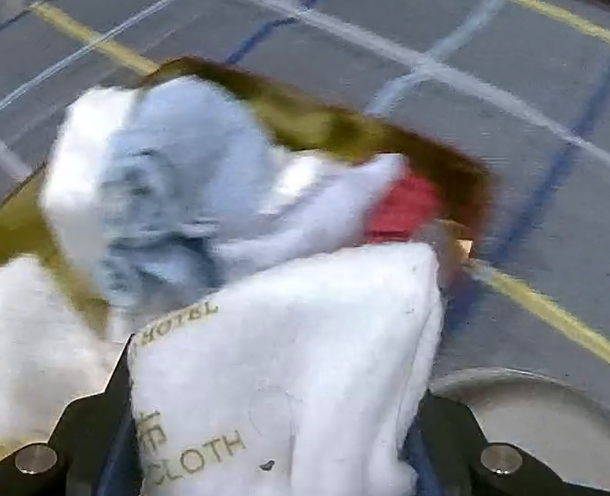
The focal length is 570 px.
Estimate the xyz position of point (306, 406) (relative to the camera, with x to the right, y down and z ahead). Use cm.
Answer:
(0.0, 2.5, 8.8)

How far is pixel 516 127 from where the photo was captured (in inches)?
11.68

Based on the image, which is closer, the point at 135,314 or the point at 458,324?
the point at 135,314

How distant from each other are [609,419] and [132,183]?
0.581ft

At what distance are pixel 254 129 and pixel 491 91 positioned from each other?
6.15 inches

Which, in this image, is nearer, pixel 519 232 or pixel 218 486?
pixel 218 486

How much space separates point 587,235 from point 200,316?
22.5 centimetres

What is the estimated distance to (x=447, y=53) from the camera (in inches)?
13.25

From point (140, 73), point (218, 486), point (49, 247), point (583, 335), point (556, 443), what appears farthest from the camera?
point (140, 73)

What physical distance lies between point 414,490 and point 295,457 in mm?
20

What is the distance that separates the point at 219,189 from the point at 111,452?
13.6 cm

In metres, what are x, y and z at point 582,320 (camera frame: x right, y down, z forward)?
(0.123, 0.033, 0.229)

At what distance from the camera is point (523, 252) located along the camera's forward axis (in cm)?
25.1

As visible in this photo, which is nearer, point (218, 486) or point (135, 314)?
point (218, 486)

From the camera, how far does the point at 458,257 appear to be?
19.9 cm

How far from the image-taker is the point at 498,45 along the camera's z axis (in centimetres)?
33.8

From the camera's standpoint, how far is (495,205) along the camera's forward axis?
26.7 centimetres

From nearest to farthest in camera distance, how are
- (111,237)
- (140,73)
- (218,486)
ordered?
(218,486)
(111,237)
(140,73)

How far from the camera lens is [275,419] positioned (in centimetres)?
8.7

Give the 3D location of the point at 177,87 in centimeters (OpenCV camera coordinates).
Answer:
(-5.5, -6.9, 23.5)

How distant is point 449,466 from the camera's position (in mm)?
80

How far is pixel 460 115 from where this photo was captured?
304 mm
